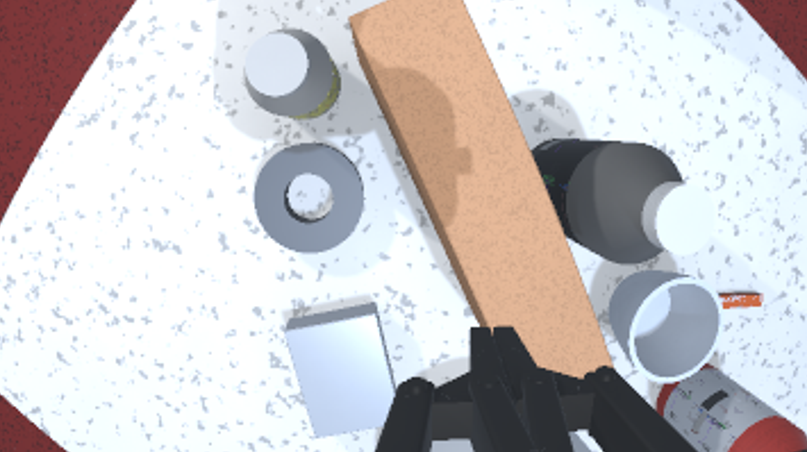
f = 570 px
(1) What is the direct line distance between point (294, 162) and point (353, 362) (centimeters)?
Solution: about 13.7 cm
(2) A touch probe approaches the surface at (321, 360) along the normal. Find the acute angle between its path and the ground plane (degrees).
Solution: about 90 degrees
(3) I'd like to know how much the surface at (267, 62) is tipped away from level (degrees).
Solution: about 0 degrees
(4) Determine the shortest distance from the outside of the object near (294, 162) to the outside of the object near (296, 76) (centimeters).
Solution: about 1.5 cm
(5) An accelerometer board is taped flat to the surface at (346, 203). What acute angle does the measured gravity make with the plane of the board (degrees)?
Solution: about 90 degrees
